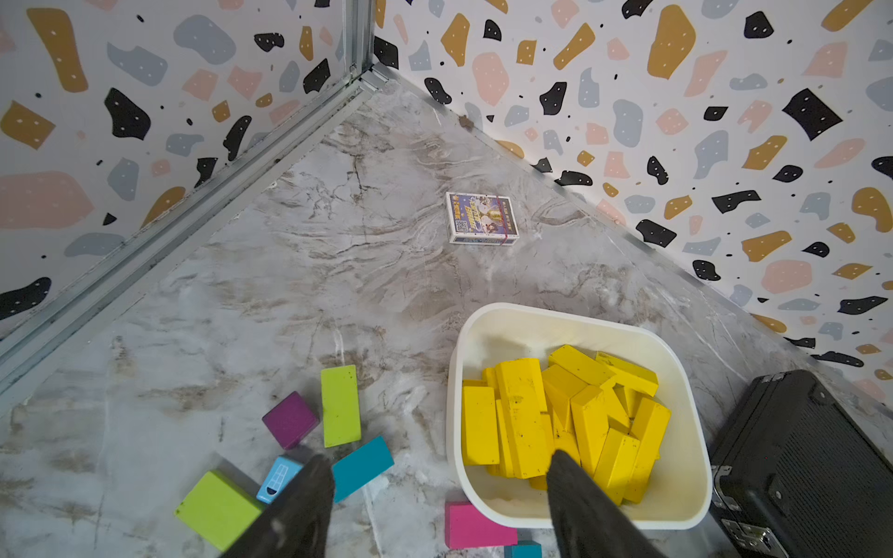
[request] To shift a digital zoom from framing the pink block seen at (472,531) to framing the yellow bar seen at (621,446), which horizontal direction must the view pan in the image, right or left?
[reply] Right
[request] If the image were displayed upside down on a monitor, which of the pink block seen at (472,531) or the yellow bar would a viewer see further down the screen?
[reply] The yellow bar
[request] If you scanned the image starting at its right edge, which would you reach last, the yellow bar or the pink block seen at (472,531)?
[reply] The pink block
